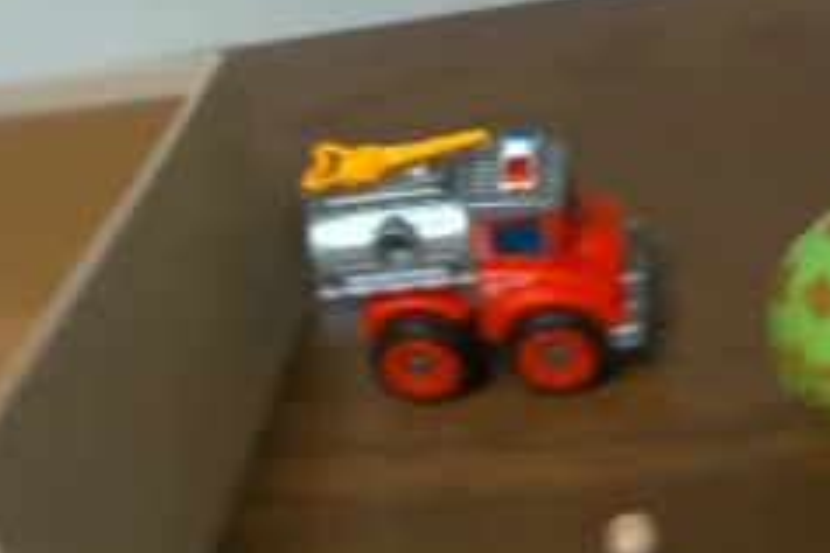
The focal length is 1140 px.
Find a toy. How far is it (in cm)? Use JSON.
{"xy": [488, 257], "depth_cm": 33.6}
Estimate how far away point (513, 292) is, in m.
0.338
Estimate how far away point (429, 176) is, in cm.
34.3
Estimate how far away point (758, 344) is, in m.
0.356
